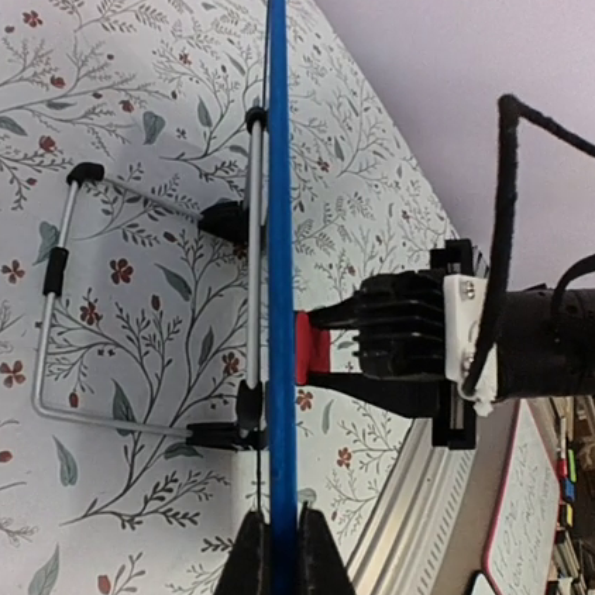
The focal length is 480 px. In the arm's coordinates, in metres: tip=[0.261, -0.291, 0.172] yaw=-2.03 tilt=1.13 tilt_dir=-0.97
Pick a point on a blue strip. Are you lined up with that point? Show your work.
Blue strip: at (281, 391)
Spot straight below the gripper: (38, 500)
Gap right in the picture ≈ -0.007 m (measured parallel to the ground, though from here the point appears right of the landing spot)
Gap up in the picture ≈ 0.028 m
Picture right, in the arm's axes = (cos(yaw), sin(yaw)) = (cos(-2.03), sin(-2.03)) = (-0.443, -0.896)
Picture up, in the arm's axes = (-sin(yaw), cos(yaw)) = (0.896, -0.443)
Move = gap right × picture right + gap up × picture up = -0.007 × (-0.443, -0.896) + 0.028 × (0.896, -0.443) = (0.028, -0.006) m
Goal = tip + move = (0.261, -0.291) + (0.028, -0.006) = (0.289, -0.297) m
Length of the move = √(0.028² + (-0.006)²) = 0.029 m
Lined up (within 0.02 m)? 0.029 ≥ 0.02, so no
